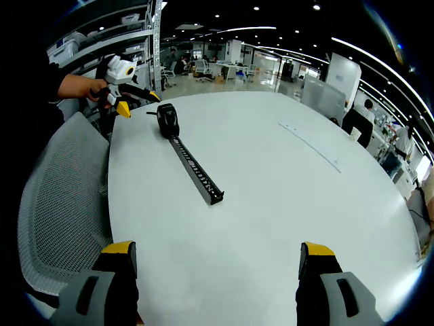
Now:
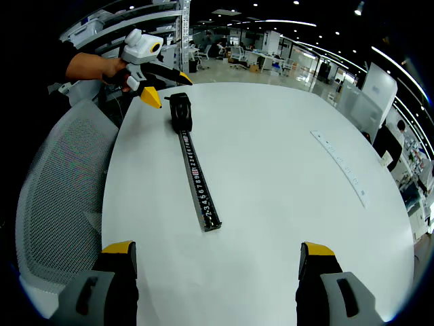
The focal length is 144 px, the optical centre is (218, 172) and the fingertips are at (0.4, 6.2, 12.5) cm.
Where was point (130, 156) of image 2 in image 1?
[127, 161]
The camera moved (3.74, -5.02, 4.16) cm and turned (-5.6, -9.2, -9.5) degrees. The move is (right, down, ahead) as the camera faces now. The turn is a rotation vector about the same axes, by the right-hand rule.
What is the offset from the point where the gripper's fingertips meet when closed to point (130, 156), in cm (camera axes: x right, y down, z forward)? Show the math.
Same point in image 1: (127, 161)
Lens distortion: significant, but it mostly cancels in the depth
With the camera's turn undone = (127, 161) rotated by (5.6, 9.2, 9.5) degrees = (159, 136)
Disparity in x = 159 − 130 = 29 px
Pixels from centre = 159 − 218 = -59 px
Depth = (focal length × move right − pixels from centre × move ahead) / disparity = (144 × 3.74 − (-59) × 4.16) / 29 = (538.56 − (-245.44)) / 29 = 784 / 29 = 27.0 cm
Right of the camera ≈ -19.1 cm
Down from the camera ≈ -3.5 cm
Offset = (right, down, depth) − fingertips = (-19.1, -3.5, 27.0) − (0.4, 6.2, 12.5) = (-19.5, -9.7, 14.5) cm
Is that point where the fingertips would close? no
